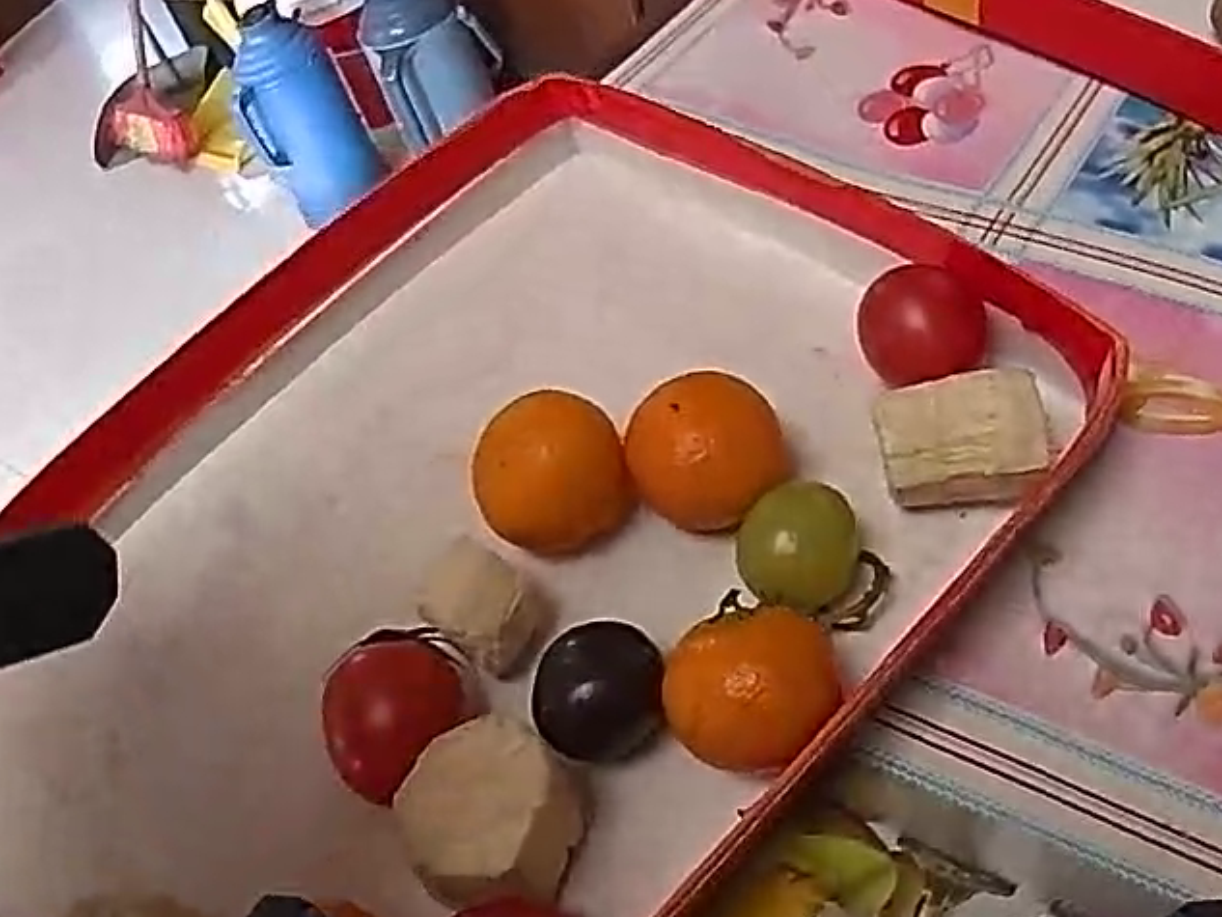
[request] Do you know how wide the orange at pixel (701,443) is?
[reply] 0.034 m
[request] Which one's nearer, the red-rimmed white tray at pixel (593,242) or the red tomato at pixel (916,321)?
[reply] the red tomato
[request] Please tell me the depth of the orange at pixel (701,443) as seen from the camera.
[reply] 0.253 m
